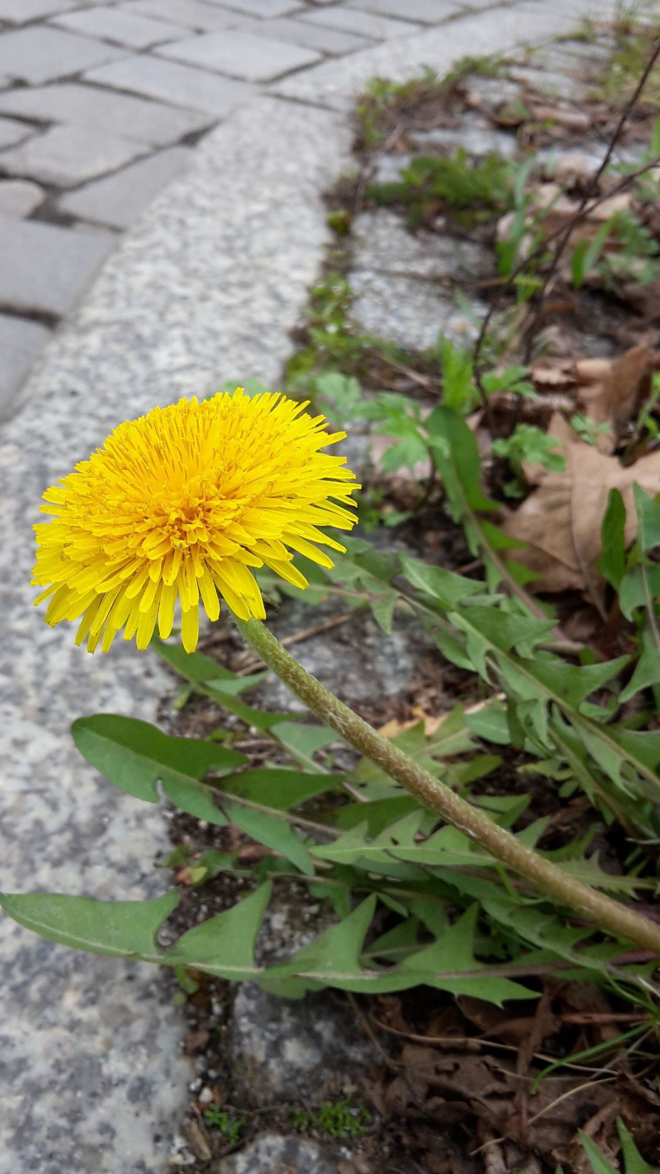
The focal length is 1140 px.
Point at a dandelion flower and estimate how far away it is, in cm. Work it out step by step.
Position in the image: (190, 516)
Endpoints: (36, 601), (343, 434)
Size in the image = √((343 − 36)² + (601 − 434)²) = 349 px
Real size ≈ 4.4 cm
Depth = focal length × real size / size in the image = 1140 × 4.4 / 349 = 14.4 cm
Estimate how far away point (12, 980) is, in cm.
16.2
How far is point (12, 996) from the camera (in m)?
0.161
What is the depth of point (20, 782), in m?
0.183
